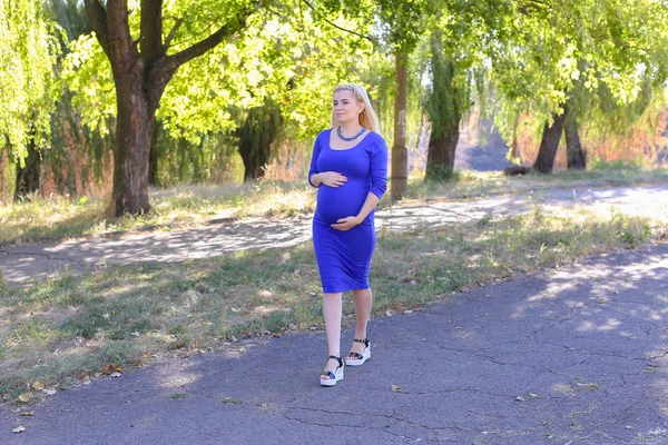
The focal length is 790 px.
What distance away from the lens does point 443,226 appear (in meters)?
12.6

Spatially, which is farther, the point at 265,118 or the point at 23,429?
the point at 265,118

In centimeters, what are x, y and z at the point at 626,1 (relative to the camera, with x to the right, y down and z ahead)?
(502, -379, 1350)

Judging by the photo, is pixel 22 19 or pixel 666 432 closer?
pixel 666 432

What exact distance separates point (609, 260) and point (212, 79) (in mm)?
10389

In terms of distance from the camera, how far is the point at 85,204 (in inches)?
663

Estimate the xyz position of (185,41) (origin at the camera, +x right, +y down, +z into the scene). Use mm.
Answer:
(-3007, -3660, 15914)

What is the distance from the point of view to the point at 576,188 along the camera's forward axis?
69.9 feet

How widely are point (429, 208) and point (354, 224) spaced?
10536mm

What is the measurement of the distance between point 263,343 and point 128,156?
867 centimetres

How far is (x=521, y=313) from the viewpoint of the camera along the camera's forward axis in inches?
287

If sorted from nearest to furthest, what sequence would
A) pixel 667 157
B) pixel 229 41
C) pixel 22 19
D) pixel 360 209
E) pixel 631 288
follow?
1. pixel 360 209
2. pixel 631 288
3. pixel 22 19
4. pixel 229 41
5. pixel 667 157

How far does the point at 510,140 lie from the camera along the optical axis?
98.2 ft

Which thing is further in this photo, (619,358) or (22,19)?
(22,19)

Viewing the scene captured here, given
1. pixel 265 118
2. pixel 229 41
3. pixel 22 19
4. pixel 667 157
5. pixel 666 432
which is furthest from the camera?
pixel 667 157

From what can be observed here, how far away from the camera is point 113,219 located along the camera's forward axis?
14086 millimetres

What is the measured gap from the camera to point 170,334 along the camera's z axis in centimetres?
659

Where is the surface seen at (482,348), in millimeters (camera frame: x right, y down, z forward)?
(1166, 992, 6172)

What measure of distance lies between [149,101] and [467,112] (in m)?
12.2

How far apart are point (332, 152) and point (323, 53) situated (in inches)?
469

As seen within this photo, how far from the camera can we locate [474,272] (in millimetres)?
8898

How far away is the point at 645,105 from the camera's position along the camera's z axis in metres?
28.6

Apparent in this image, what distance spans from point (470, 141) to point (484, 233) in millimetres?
19306
